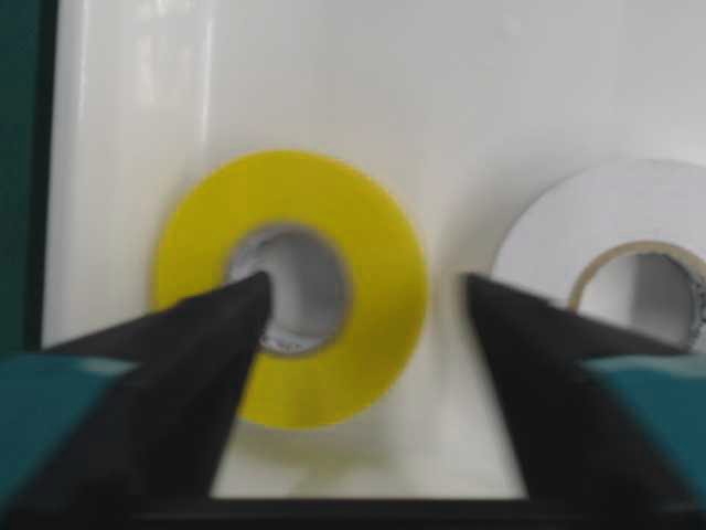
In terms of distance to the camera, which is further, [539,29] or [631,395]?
[539,29]

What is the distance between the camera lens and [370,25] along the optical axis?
192 millimetres

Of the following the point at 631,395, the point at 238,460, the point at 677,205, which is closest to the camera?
the point at 631,395

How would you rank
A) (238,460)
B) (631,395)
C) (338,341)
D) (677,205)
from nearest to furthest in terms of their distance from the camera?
(631,395)
(677,205)
(338,341)
(238,460)

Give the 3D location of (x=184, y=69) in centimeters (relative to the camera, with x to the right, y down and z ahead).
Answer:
(-4.4, -5.4, 19.7)

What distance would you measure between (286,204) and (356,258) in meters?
0.02

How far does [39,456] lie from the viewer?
0.10 metres

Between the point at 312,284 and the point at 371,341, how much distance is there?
0.085ft

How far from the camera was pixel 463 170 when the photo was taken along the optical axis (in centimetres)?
19.0

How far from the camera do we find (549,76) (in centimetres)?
18.4

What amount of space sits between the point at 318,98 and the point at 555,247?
0.08 m

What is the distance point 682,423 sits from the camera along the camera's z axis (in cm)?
8.7

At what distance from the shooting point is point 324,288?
19.5 centimetres

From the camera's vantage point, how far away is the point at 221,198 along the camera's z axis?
0.19 m

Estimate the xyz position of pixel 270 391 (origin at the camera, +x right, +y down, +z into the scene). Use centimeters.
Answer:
(-1.9, 3.5, 18.7)

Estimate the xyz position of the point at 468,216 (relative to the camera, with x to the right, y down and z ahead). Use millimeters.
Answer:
(35, -12, 191)

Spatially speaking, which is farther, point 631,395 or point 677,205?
point 677,205

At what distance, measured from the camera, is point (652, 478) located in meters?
0.09

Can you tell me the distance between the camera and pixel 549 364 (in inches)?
4.77

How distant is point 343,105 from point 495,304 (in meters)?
0.08

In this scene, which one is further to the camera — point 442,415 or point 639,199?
point 442,415

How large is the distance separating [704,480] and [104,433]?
7.9 centimetres
